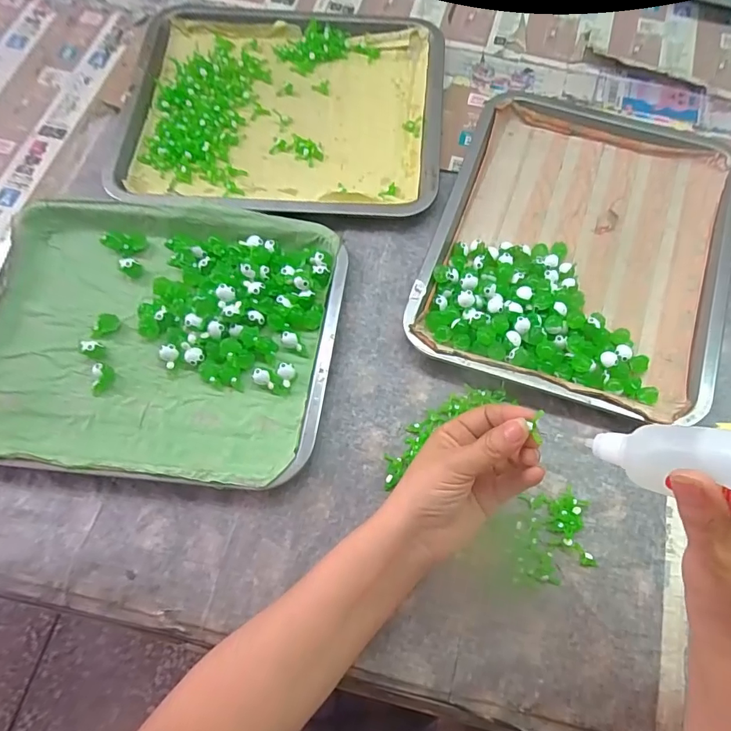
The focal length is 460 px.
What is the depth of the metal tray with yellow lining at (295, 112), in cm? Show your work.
Opposite edges: (131, 101), (442, 123)
Physical size ≈ 31.7 cm
Size in pixels = √((442 - 131)² + (123 - 101)²) = 312 px
Distance from the camera = focal length × physical size / size in pixels = 460 × 31.7 / 312 = 46.7 cm
